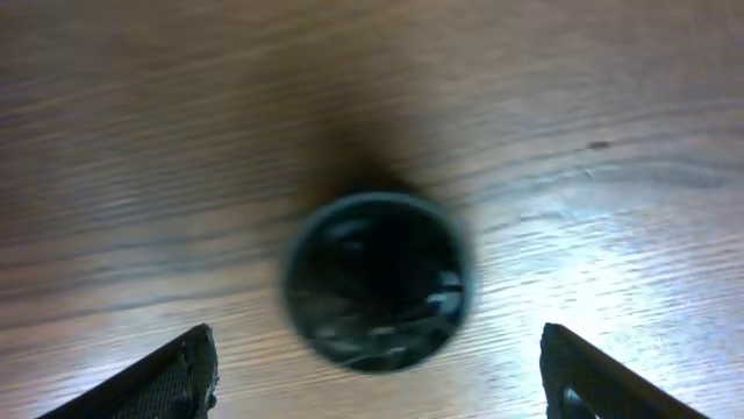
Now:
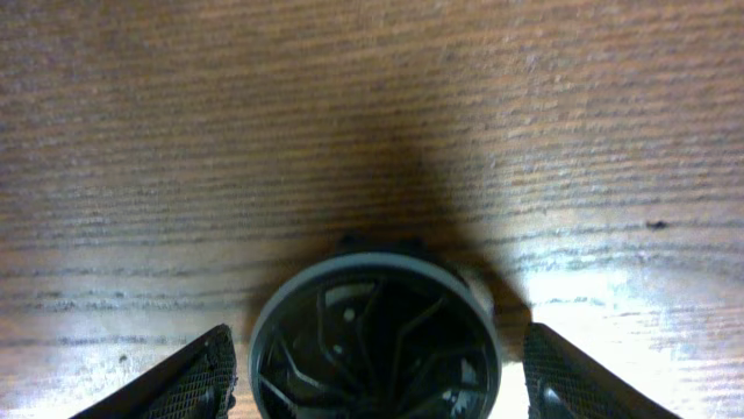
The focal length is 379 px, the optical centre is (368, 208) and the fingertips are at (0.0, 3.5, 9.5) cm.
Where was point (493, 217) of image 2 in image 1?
[463, 155]
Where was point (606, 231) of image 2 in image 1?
[556, 155]
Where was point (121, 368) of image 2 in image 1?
[168, 323]
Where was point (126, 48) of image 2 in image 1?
[132, 48]
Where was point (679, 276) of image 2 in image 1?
[620, 185]
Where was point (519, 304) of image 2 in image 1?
[492, 226]
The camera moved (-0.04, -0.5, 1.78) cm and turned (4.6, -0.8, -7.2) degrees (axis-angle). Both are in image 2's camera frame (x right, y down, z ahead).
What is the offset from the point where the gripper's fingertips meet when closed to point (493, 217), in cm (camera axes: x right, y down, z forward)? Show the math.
Match in image 1: (463, 155)
Lens distortion: small
Without the rotation = (463, 155) rotated by (-4.6, 0.8, 7.2) degrees = (472, 198)
Disparity in x = 472 - 493 = -21 px
Pixels from centre = 472 - 368 = 104 px
Depth = (focal length * move right - pixels from centre * move ahead) / disparity = (379 * (-0.04) - 104 * 1.78) / (-21) = (-15.16 - 185.12) / (-21) = -200.28 / (-21) = 9.5 cm
Right of the camera = (x - centre x) * depth / focal length = (493 - 368) * 9.5 / 379 = 3.1 cm
Down from the camera = (y - centre y) * depth / focal length = (217 - 208) * 9.5 / 379 = 0.2 cm
Offset = (right, down, depth) - fingertips = (3.1, 0.2, 9.5) - (0.0, 3.5, 9.5) = (3.1, -3.3, 0.0) cm
Between the fingers? no
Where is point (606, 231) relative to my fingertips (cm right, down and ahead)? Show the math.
Match in image 1: (556, 155)
Lens distortion: small
Without the rotation = (556, 155) rotated by (-4.6, 0.8, 7.2) degrees = (565, 210)
Disparity in x = 565 - 606 = -41 px
Pixels from centre = 565 - 368 = 197 px
Depth = (focal length * move right - pixels from centre * move ahead) / disparity = (379 * (-0.04) - 197 * 1.78) / (-41) = (-15.16 - 350.66) / (-41) = -365.82 / (-41) = 8.9 cm
Right of the camera = (x - centre x) * depth / focal length = (606 - 368) * 8.9 / 379 = 5.6 cm
Down from the camera = (y - centre y) * depth / focal length = (231 - 208) * 8.9 / 379 = 0.5 cm
Offset = (right, down, depth) - fingertips = (5.6, 0.5, 8.9) - (0.0, 3.5, 9.5) = (5.6, -3.0, -0.6) cm
Between the fingers? no
